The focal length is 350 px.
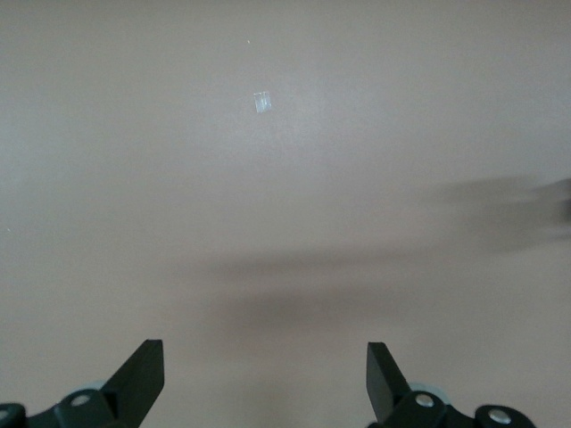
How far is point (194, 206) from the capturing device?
563 mm

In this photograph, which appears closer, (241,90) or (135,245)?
(241,90)

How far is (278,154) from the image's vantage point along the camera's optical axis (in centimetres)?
54.9

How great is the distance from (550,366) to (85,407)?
71.4cm

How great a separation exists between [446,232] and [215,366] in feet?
1.47

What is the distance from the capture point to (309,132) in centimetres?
54.2

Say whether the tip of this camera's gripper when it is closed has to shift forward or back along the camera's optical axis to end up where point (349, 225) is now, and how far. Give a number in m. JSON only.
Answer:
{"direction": "forward", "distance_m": 0.395}

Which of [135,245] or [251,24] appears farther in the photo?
[135,245]

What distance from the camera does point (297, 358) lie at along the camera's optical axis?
0.59 m

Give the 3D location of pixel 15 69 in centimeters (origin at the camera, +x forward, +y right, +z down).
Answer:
(54.2, -43.0, -23.5)

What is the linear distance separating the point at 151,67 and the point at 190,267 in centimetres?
32.4

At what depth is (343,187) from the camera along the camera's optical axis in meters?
0.55

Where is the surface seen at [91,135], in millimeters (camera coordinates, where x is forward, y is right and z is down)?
(553, -317, -134)

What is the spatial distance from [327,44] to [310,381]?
0.55m

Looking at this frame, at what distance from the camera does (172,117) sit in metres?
0.55

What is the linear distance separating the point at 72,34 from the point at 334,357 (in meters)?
0.67

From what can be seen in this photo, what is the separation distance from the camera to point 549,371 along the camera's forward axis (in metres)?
0.57

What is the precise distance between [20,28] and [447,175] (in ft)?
2.31

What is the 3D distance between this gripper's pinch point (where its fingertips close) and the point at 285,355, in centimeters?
45.7

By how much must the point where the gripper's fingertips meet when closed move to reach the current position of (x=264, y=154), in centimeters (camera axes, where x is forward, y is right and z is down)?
(38.5, -2.7, -16.2)

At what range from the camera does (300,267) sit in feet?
1.87

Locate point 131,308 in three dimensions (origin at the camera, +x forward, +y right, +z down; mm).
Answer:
(588, -268, 156)

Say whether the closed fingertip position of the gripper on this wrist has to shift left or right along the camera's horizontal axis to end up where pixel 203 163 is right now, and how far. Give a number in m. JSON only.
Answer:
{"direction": "left", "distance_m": 0.125}

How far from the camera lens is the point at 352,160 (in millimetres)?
546
